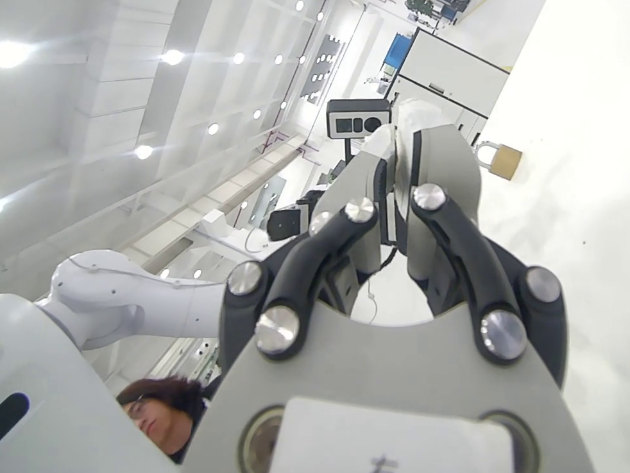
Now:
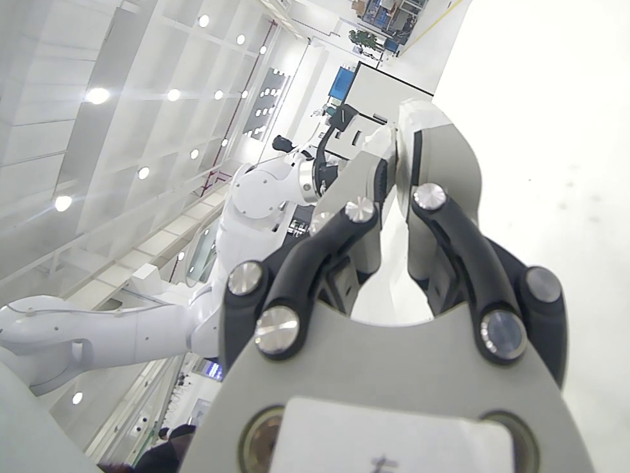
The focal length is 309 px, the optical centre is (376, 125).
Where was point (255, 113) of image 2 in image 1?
[311, 78]
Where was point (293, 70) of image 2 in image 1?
[348, 37]
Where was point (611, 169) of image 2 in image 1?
out of view
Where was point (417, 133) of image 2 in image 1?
moved
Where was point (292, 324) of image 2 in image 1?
on the gripper
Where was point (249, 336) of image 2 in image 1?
on the gripper
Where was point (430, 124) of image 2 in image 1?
moved
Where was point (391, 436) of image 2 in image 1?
on the gripper
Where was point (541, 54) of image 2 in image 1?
out of view
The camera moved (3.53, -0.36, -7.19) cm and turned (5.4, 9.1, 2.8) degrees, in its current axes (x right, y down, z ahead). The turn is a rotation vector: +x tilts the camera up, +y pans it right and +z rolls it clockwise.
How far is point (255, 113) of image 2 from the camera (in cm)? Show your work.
Same point in image 1: (311, 78)
Lens distortion: small
With the camera's turn undone = (311, 78) rotated by (-5.4, -9.1, -2.8) degrees = (257, 111)
Disparity in x = 257 - 255 = 2 px, too small to triangulate
Depth ~ 646.4 cm
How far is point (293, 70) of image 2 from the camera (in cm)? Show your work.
Same point in image 1: (348, 37)
Lens distortion: small
With the camera's turn undone = (348, 37) rotated by (-5.4, -9.1, -2.8) degrees = (295, 68)
Disparity in x = 295 - 293 = 2 px, too small to triangulate
Depth ~ 643.4 cm
